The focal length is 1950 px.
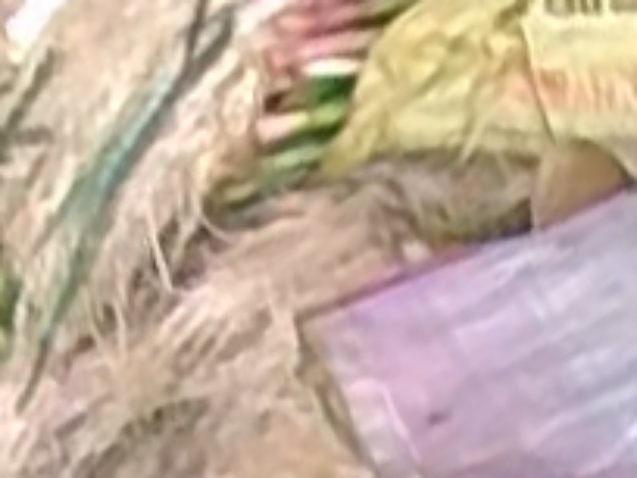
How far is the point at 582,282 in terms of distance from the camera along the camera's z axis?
25.31 inches

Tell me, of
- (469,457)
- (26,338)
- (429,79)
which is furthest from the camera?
(26,338)

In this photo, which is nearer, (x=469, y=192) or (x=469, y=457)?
(x=469, y=457)

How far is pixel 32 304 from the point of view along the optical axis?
963 millimetres

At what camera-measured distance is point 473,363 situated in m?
0.63

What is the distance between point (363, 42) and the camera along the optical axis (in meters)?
0.88

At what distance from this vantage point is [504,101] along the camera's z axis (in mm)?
898

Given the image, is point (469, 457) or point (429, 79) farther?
point (429, 79)

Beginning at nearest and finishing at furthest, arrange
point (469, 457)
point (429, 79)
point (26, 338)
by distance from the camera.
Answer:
point (469, 457)
point (429, 79)
point (26, 338)

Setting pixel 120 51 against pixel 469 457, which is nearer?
pixel 469 457

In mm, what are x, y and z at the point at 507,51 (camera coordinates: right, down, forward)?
(86, -85, 884)

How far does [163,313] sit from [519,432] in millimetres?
366

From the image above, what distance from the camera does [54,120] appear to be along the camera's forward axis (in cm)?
93.3

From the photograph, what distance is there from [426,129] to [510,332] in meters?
0.27

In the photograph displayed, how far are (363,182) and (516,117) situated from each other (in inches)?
3.07

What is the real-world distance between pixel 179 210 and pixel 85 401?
115 millimetres

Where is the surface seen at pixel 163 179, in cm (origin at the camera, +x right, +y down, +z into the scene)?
(-7.1, -2.8, 90.6)

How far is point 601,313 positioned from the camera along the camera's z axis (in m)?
0.63

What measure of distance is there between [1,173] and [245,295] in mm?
158

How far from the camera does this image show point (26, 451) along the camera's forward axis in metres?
0.99

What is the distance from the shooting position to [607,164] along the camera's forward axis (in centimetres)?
72.3

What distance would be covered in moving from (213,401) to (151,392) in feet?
0.13

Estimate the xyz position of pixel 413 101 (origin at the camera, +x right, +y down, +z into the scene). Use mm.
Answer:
(43, -62, 882)
